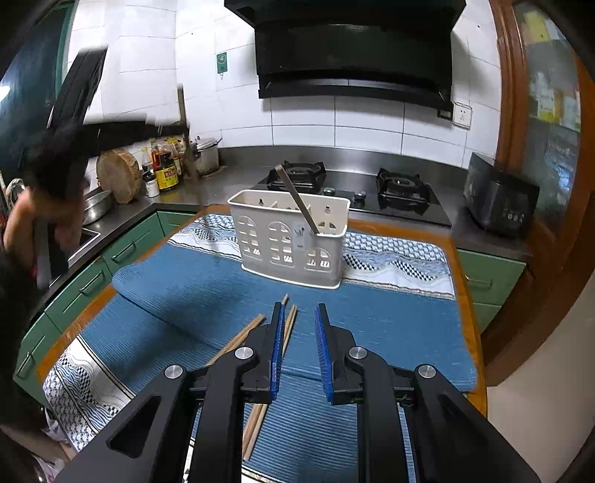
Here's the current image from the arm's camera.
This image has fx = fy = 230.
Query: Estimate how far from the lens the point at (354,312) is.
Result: 13.5 inches.
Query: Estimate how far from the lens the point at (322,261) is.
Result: 14.2 inches.
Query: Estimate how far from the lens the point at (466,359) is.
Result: 8.9 inches.
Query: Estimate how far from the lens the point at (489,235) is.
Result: 22.3 inches.
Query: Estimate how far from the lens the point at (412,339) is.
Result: 11.3 inches.
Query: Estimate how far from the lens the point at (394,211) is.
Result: 27.0 inches.
